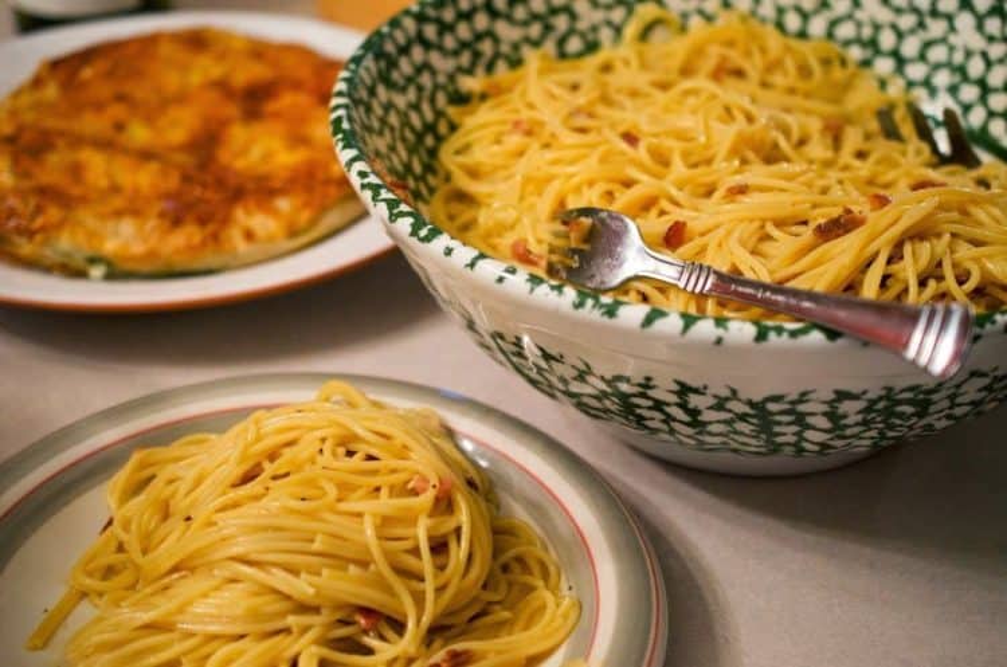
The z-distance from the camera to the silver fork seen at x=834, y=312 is 59.7 centimetres.
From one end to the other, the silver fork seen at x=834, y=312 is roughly 15.8 centimetres.
